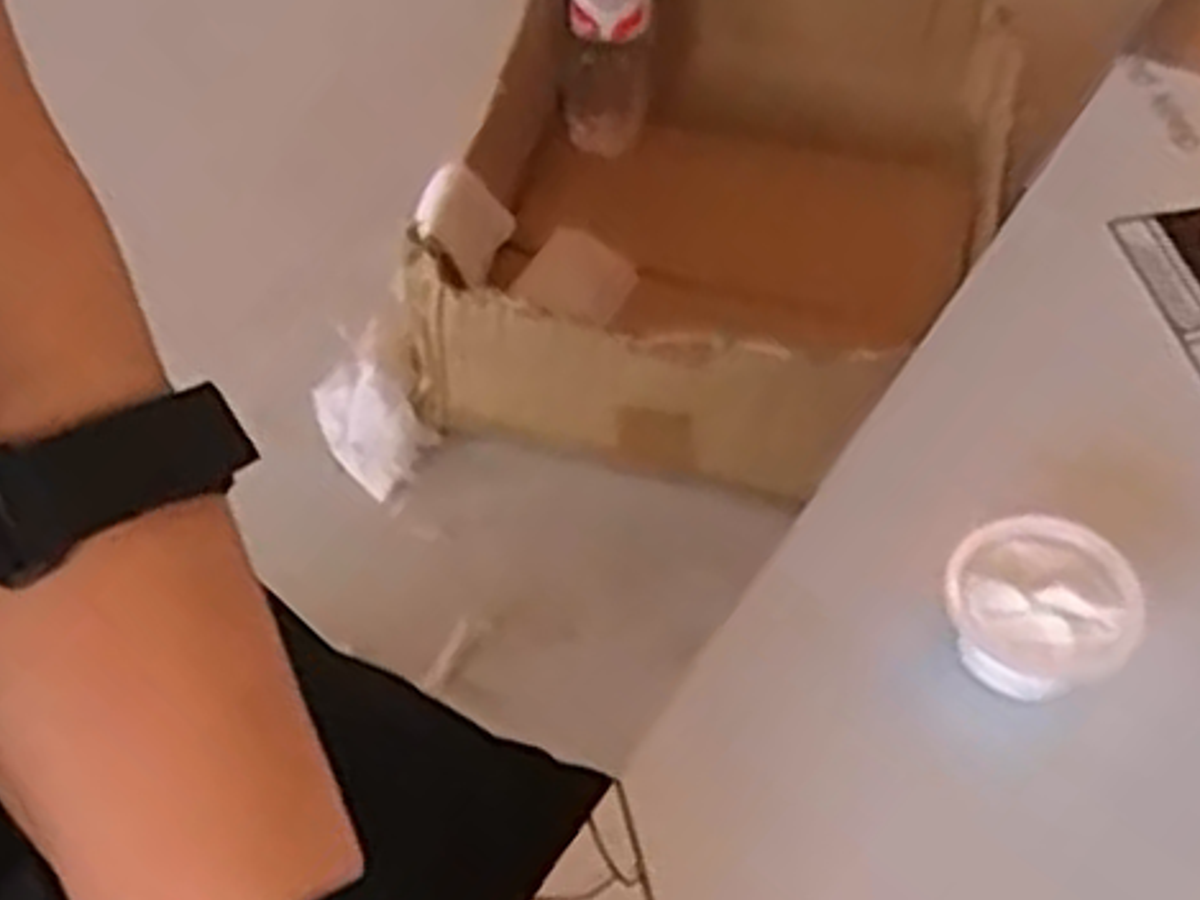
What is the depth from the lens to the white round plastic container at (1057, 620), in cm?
45.7
